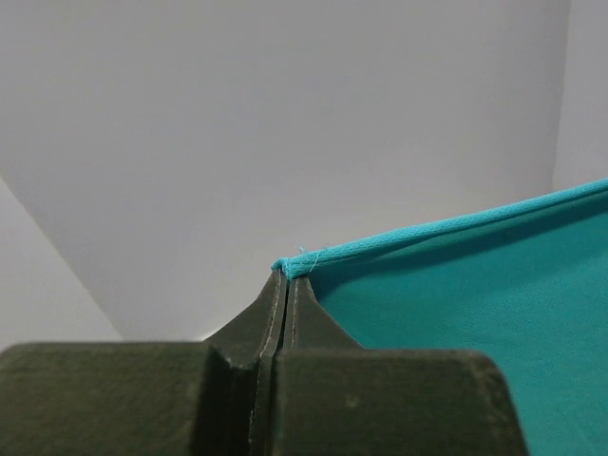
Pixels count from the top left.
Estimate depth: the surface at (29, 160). Approx. 64.4 cm.
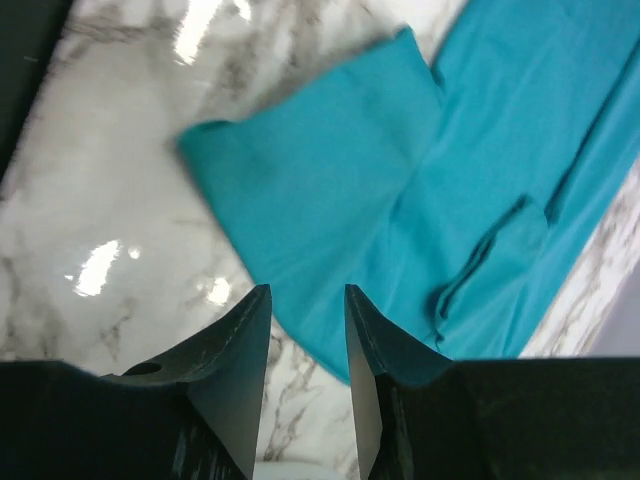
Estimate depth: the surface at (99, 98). Approx. 15.3 cm.
